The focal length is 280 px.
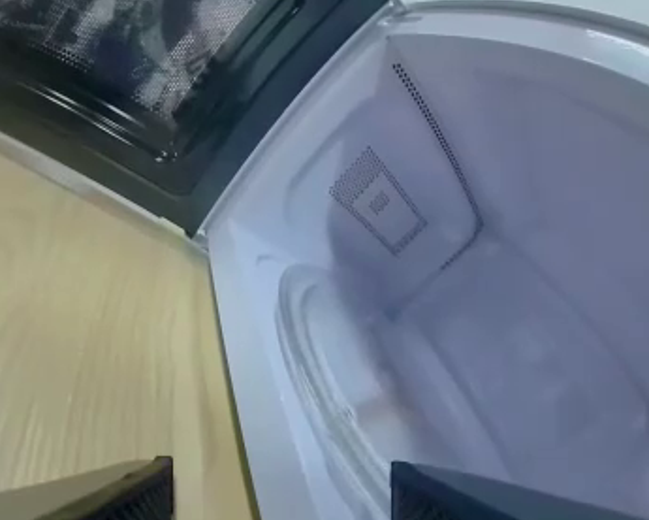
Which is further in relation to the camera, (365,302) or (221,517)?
(365,302)

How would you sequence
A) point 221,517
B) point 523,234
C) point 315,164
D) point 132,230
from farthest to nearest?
point 523,234, point 315,164, point 132,230, point 221,517

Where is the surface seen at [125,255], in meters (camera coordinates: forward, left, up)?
(0.164, 0.133, 0.008)

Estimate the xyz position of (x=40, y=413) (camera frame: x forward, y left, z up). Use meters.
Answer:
(0.062, 0.104, -0.052)

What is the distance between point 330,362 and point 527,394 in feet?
0.833

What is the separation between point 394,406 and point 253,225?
173mm

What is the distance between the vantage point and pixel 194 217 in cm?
21.8

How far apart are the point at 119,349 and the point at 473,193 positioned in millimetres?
342

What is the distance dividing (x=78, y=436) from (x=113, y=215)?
172 mm

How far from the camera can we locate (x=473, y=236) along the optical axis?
1.143 ft

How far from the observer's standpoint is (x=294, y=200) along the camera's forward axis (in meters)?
0.242

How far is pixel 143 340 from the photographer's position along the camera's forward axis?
0.126 metres

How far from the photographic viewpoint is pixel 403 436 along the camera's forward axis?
15.6cm

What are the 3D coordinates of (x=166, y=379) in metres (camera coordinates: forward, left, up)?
(0.119, 0.079, -0.058)

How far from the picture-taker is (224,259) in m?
0.199

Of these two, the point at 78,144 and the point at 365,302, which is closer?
the point at 78,144

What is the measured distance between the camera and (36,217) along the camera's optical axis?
12.7 cm

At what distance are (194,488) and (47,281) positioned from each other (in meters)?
0.128

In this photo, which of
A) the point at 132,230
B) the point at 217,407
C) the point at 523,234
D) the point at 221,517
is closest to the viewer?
the point at 221,517

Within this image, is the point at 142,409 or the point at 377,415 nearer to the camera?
the point at 142,409

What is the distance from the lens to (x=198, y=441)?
0.104 metres

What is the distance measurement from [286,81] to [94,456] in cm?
24.0

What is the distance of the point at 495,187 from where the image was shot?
27.6cm
